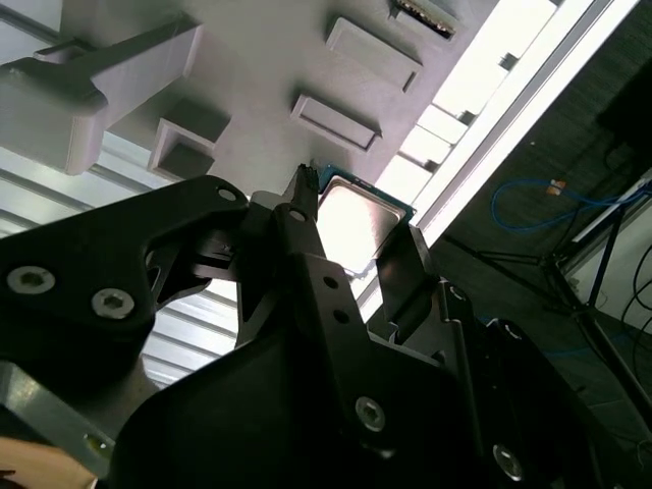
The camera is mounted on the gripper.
In this photo, of the spot at pixel x=77, y=450 and the spot at pixel x=399, y=19, the one closer to the camera is the spot at pixel x=77, y=450.
The estimated depth of the spot at pixel x=635, y=58 from the camera is 100.8 centimetres.
Measured in 3D, the distance from the spot at pixel x=635, y=58 to the spot at pixel x=539, y=62 is 106.3 centimetres.
Of the spot at pixel x=519, y=37 and the spot at pixel x=38, y=348, the one with the larger depth is the spot at pixel x=519, y=37.
The distance from the camera to the spot at pixel x=161, y=392 is 6.2 centimetres.
Going straight from the spot at pixel x=77, y=450 to the spot at pixel x=161, y=392 covers 1.8 centimetres.
